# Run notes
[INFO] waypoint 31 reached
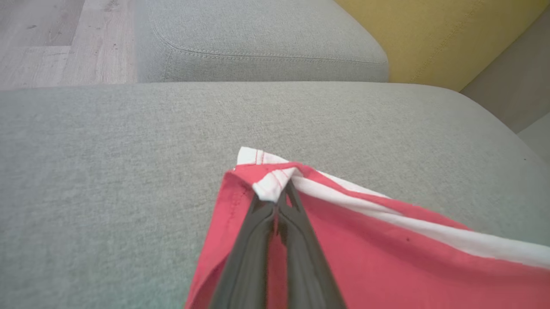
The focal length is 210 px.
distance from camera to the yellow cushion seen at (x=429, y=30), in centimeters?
roughly 48.3 centimetres
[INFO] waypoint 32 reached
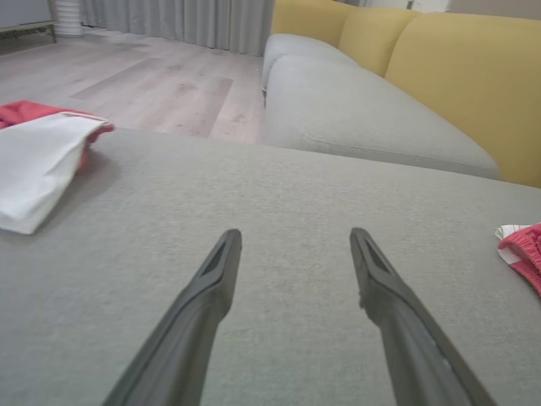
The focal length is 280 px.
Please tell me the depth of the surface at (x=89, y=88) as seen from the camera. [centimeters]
roughly 161.4 centimetres
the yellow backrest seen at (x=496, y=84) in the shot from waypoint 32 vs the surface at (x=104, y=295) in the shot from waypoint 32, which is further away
the yellow backrest seen at (x=496, y=84) in the shot from waypoint 32
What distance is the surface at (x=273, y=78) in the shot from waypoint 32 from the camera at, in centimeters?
roughly 125.7 centimetres
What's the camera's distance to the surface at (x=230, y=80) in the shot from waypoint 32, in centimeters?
roughly 223.6 centimetres
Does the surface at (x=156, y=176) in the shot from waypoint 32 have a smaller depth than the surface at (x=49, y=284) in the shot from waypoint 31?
no
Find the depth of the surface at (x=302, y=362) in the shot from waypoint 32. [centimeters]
roughly 15.7 centimetres
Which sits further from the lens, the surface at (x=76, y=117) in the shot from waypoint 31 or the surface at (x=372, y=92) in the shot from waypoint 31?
the surface at (x=372, y=92) in the shot from waypoint 31
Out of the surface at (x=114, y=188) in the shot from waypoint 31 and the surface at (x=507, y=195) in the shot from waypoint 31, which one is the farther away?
the surface at (x=507, y=195) in the shot from waypoint 31
